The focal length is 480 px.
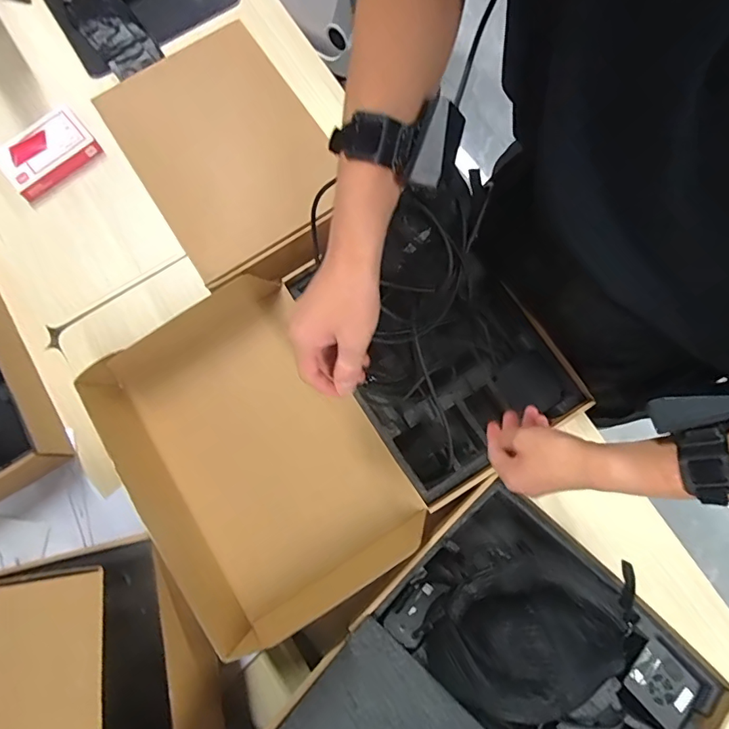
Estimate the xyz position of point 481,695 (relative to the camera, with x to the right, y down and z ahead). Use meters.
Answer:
(0.124, 0.350, 0.506)

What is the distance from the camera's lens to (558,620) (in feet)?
1.759

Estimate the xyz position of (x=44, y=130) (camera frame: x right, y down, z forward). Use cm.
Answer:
(-51.0, -37.3, 76.1)

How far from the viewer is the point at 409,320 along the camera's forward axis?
1.792 feet

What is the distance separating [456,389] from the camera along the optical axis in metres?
0.637

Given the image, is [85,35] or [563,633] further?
[85,35]

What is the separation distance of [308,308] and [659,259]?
27.1 centimetres

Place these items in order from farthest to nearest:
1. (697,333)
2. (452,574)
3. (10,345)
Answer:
(10,345), (452,574), (697,333)

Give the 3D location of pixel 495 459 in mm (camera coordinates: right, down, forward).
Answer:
(145, 105, 528)

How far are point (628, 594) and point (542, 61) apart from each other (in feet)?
1.817

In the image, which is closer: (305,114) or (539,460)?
(539,460)

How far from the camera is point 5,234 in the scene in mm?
803

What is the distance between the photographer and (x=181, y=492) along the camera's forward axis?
1.790ft

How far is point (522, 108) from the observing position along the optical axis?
0.394 metres

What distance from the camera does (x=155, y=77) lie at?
2.280 feet

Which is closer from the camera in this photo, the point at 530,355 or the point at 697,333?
the point at 697,333

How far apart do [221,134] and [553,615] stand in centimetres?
84.2

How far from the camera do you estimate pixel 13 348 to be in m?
0.714

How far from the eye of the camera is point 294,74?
949 millimetres

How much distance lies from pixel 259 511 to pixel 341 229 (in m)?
0.354

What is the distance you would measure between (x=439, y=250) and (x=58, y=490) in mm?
621

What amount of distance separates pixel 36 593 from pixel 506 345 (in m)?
0.593

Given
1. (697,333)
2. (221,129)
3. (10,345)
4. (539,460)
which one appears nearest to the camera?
(697,333)
